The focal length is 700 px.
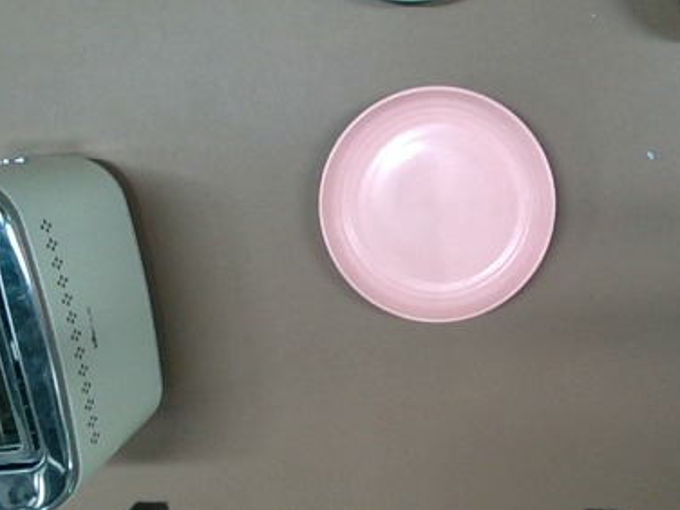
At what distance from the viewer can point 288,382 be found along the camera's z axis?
2.156ft

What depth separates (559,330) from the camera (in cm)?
61.1

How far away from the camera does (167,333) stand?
665 millimetres

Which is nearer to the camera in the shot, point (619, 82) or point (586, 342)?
point (619, 82)

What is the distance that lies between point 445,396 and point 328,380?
110mm

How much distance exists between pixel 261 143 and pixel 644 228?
1.118 ft

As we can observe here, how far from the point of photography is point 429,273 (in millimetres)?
616

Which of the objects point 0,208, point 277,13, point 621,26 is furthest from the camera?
point 277,13

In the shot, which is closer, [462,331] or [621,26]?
[621,26]

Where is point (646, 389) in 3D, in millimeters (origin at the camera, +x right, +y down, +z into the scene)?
(279, 123, 607)

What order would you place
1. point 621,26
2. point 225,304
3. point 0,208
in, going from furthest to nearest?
point 225,304
point 621,26
point 0,208

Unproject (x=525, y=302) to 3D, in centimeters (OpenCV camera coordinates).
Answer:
(16.6, 4.3, 61.1)

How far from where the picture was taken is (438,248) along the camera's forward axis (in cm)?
61.1

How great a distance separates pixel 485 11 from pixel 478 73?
49 millimetres

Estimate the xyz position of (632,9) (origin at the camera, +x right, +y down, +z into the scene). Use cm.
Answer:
(23.9, -20.1, 55.5)

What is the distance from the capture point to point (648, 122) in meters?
0.568

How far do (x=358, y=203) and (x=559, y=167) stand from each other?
0.175 m

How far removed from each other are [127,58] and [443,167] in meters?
0.285

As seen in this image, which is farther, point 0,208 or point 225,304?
point 225,304

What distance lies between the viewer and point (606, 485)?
62.8cm

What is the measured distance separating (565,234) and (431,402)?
19.6cm

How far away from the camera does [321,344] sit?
64.6 centimetres

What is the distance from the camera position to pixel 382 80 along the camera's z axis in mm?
597
